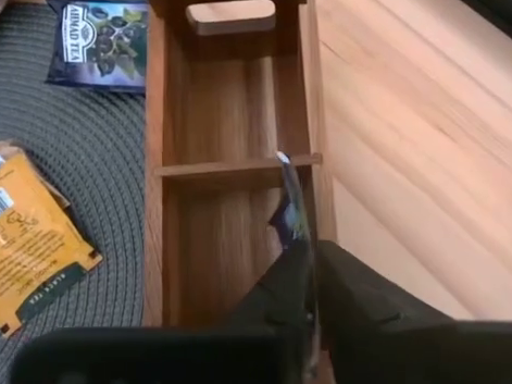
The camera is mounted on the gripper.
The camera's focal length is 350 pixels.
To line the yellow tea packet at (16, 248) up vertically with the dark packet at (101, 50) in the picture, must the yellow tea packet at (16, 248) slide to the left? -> no
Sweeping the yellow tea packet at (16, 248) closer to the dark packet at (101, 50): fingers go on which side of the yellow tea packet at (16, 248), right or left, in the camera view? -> left
